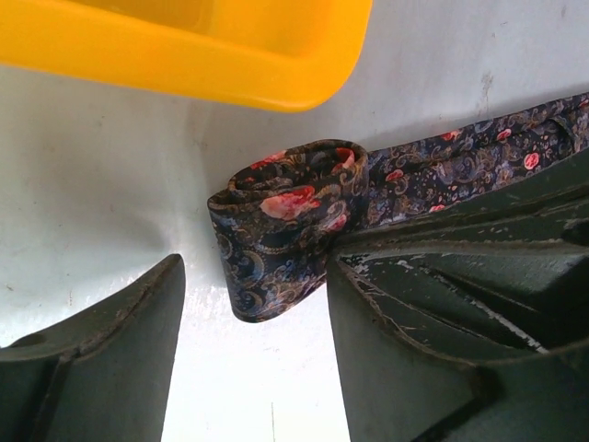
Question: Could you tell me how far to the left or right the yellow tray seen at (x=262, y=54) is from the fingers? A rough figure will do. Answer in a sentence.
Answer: Measured sideways from the fingers, the position of the yellow tray seen at (x=262, y=54) is 3 mm right.

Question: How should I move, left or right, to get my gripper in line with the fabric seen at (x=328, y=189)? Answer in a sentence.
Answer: In this image, the fabric seen at (x=328, y=189) sits on the gripper's right.

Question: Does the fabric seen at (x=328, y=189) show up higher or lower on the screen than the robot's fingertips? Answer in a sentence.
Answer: The fabric seen at (x=328, y=189) is higher in the photo.

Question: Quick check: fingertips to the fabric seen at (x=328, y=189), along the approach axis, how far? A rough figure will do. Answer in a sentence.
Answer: The remaining forward travel before the fingers are even with the fabric seen at (x=328, y=189) is 11 mm.

